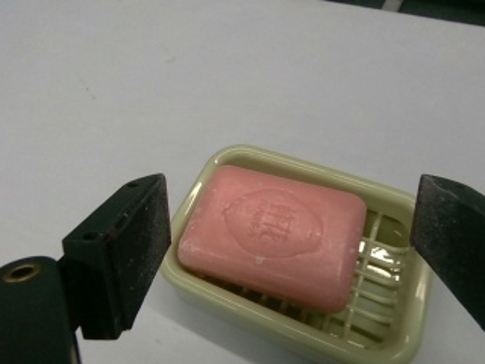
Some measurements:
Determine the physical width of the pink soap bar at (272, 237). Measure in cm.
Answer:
5.2cm.
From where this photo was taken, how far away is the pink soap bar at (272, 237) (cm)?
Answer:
14.2cm.
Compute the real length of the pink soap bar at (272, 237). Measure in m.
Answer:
0.076m.
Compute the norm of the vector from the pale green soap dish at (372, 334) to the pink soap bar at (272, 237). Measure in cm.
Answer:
6.2cm.
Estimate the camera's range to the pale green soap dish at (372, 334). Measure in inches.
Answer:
5.7in.
